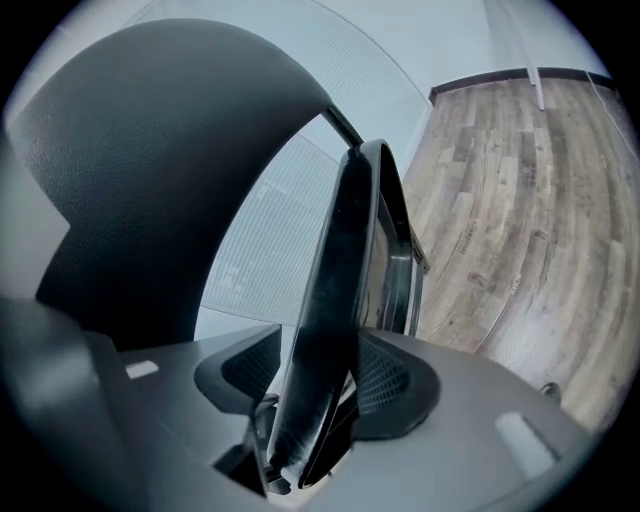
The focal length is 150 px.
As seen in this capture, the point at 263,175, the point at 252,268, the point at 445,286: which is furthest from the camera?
the point at 252,268

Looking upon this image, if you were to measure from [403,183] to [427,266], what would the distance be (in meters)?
0.648

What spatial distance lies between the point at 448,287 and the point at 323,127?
0.999 meters

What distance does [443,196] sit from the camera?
2.205 ft

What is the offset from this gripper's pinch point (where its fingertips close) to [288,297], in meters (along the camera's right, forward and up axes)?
(-0.192, 0.883, -0.253)

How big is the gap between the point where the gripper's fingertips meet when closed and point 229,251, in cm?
79.3

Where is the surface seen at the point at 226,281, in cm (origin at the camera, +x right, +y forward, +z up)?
(-53.0, 79.1, -16.8)

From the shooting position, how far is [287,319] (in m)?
1.059

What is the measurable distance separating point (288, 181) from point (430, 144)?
3.520 ft

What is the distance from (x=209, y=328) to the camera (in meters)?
0.828

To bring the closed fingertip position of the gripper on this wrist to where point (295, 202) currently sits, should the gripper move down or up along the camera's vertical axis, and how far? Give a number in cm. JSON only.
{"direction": "up", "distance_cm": 32.6}

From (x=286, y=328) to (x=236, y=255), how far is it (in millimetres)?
679

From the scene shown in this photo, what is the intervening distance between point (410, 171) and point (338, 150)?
1.926 ft

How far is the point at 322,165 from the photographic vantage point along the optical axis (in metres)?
0.767

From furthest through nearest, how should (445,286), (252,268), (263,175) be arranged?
(252,268), (263,175), (445,286)

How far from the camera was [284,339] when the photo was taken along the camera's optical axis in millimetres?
1101

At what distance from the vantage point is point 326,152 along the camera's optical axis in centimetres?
72.6

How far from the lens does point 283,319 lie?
104.7 centimetres

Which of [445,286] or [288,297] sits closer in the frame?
[445,286]

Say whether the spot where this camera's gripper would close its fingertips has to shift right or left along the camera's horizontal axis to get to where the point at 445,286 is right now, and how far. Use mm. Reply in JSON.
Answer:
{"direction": "right", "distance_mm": 578}

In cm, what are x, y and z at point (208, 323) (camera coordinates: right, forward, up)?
(-72.1, 81.4, -46.9)

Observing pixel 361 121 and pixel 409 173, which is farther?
pixel 409 173

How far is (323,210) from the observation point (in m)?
0.868

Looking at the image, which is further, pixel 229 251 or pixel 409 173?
pixel 409 173

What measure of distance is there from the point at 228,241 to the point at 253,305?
0.450 m

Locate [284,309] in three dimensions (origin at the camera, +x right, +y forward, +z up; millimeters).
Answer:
(-236, 1017, -404)

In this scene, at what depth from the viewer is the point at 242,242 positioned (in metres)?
0.756
